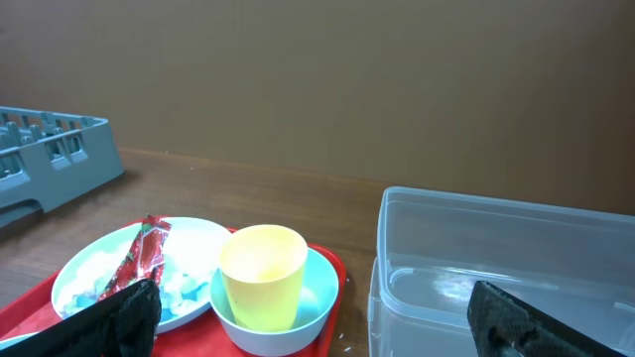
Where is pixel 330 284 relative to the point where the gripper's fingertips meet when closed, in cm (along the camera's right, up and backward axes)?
(1.6, -6.9, -21.8)

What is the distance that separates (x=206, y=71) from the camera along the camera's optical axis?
617 millimetres

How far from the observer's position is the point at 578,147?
20.45 inches

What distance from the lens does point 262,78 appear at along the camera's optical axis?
1.963 feet

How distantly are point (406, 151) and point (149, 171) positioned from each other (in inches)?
19.48

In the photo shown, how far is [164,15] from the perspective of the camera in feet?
1.935

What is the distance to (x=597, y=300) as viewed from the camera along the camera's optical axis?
35.6cm

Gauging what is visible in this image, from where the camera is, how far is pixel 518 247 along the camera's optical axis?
0.368 m

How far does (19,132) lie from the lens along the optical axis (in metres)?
0.634

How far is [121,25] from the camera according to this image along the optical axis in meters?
0.618

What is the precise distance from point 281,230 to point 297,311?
0.078 metres

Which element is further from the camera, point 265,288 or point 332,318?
point 332,318

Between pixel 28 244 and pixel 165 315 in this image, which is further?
pixel 28 244

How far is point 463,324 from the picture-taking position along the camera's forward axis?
202 millimetres

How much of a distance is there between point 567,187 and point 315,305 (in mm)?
503

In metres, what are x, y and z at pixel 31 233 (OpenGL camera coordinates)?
(-0.383, -0.076, -0.431)

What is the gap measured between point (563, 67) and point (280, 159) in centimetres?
49.6

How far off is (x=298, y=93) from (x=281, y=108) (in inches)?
1.77

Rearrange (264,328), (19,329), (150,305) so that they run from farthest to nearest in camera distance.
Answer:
(19,329) → (264,328) → (150,305)

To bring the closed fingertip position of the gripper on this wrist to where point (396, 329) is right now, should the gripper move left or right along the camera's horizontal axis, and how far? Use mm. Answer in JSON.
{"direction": "right", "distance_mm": 56}

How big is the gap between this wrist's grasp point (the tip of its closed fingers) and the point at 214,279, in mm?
231

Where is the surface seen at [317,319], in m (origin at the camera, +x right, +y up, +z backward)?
(0.003, -0.120, -0.270)

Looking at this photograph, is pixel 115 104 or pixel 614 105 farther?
pixel 115 104

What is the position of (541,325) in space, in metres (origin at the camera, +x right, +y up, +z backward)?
(0.047, -0.031, -0.067)

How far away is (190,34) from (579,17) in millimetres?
624

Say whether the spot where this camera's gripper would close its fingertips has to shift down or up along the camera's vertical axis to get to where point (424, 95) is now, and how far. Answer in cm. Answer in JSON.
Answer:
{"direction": "up", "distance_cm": 17.3}

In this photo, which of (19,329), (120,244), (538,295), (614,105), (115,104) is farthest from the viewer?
(115,104)
